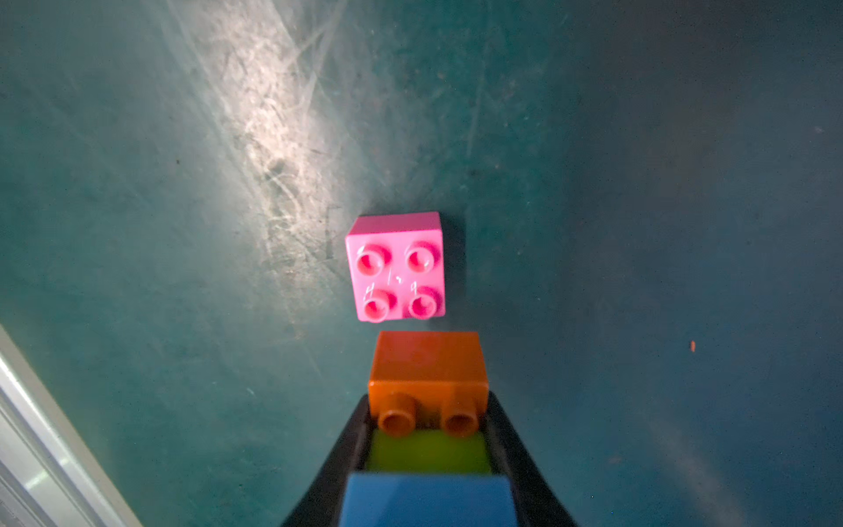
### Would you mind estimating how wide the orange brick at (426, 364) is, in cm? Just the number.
3.1

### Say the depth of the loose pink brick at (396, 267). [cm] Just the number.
9.9

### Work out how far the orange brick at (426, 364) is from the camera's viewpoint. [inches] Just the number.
3.2

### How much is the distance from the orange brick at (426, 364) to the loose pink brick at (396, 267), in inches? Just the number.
1.2

